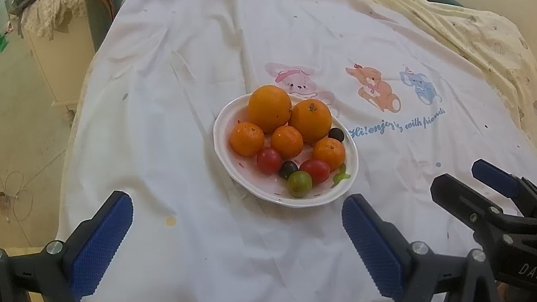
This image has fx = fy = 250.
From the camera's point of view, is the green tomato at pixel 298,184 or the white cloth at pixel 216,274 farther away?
the green tomato
